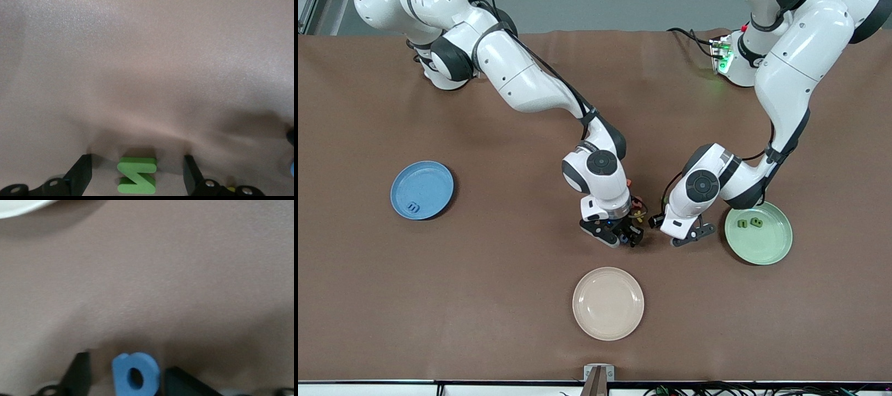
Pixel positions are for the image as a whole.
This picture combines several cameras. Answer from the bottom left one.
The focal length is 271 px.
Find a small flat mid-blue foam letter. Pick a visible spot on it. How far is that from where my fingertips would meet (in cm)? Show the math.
Where the fingertips would meet: at (130, 365), depth ≈ 16.4 cm
Small flat mid-blue foam letter: at (138, 385), depth ≈ 14.2 cm
Forward = object depth - fingertip depth = 14.2 - 16.4 = -2.2 cm
Right of the fingertips ≈ 0.5 cm
Down from the fingertips ≈ 0.3 cm
Total distance = √(forward² + right² + down²) = √((-2.2)² + 0.5² + 0.3²) = 2.3 cm
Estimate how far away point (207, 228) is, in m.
0.133
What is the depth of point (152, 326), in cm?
14.3
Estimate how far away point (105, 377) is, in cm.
15.2
